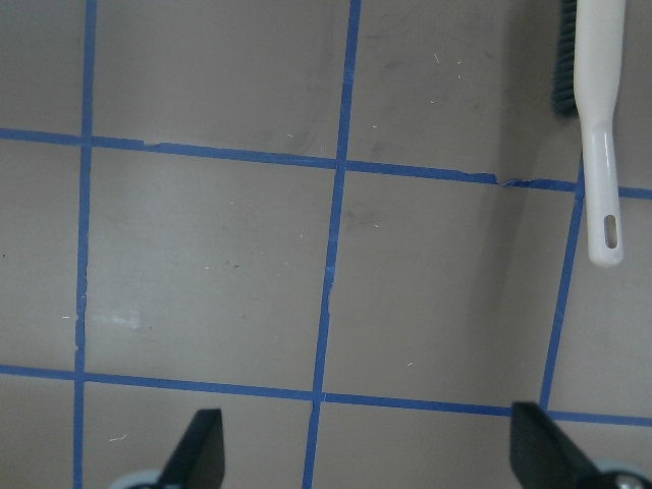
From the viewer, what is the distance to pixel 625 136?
45.3 cm

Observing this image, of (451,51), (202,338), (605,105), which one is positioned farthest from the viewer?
(202,338)

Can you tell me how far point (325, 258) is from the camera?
468mm

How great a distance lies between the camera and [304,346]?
48.1 centimetres

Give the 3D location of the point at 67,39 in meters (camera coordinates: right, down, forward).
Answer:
(-0.239, -0.191, 0.435)

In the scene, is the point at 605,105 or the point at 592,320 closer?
the point at 605,105

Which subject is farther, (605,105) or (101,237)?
(101,237)

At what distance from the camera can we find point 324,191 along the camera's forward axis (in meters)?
0.458

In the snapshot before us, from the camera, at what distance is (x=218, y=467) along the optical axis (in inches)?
5.54

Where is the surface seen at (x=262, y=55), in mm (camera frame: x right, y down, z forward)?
(-60, -177, 439)

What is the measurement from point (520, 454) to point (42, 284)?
1.556 ft

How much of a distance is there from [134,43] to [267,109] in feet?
0.443

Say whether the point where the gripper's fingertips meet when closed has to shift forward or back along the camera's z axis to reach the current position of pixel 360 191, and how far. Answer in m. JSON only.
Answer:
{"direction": "forward", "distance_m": 0.298}

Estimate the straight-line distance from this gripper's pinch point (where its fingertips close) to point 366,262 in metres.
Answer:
0.312

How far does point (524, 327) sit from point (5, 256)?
1.715ft

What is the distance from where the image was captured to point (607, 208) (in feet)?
1.256

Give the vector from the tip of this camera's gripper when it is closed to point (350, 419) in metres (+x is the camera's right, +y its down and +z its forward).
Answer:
(0.013, 0.123, 0.334)

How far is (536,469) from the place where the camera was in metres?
0.126

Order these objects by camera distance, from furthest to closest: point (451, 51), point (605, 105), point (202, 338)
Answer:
point (202, 338), point (451, 51), point (605, 105)

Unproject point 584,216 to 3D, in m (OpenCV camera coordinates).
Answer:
(0.253, -0.029, 0.465)

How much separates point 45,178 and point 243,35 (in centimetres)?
23.4

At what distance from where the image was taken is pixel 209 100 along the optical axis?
1.457 feet

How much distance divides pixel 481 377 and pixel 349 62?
34.0cm

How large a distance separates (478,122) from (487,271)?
145 mm

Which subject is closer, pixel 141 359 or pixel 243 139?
pixel 243 139

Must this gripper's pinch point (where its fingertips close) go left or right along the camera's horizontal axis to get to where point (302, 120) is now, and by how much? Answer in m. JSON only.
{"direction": "left", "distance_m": 0.036}

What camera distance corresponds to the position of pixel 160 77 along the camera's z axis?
0.441m
